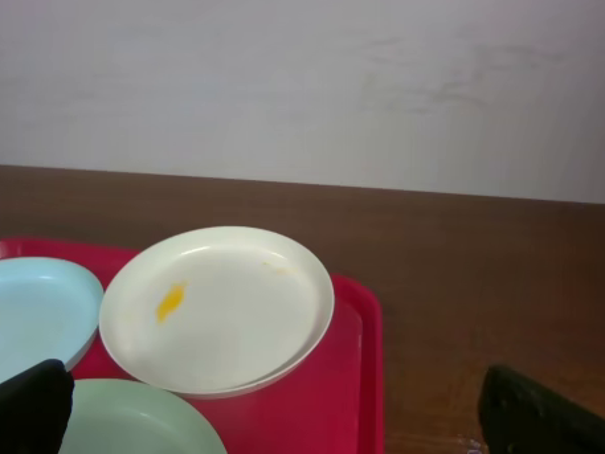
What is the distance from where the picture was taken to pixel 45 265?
39.1 cm

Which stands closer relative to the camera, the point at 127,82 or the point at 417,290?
the point at 417,290

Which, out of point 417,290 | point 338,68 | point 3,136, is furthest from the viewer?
point 3,136

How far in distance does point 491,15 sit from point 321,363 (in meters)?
0.457

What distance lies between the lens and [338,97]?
22.87 inches

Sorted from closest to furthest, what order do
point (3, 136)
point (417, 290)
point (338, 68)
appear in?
point (417, 290), point (338, 68), point (3, 136)

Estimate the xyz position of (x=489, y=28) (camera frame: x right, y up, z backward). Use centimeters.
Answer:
(22.4, 23.9, -53.0)

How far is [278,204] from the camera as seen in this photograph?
0.577 meters

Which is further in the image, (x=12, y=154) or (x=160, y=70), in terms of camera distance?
(x=12, y=154)

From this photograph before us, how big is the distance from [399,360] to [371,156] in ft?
1.131

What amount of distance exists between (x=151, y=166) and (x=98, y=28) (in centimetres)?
20.1

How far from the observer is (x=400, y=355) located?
346 millimetres

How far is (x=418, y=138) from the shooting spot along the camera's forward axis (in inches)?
23.66

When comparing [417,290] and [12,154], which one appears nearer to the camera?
[417,290]

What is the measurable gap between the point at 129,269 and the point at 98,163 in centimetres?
36.0

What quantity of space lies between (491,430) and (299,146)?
0.551 metres

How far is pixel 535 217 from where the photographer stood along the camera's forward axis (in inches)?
22.90

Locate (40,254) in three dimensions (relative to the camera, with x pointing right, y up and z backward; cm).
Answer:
(-27.3, -2.9, -42.7)

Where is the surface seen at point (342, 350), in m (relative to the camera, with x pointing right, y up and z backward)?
(0.031, -0.097, -0.340)

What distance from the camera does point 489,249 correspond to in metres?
0.501

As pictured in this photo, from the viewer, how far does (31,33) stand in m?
0.568

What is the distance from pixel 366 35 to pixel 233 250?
325 millimetres

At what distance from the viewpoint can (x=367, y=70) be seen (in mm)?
561
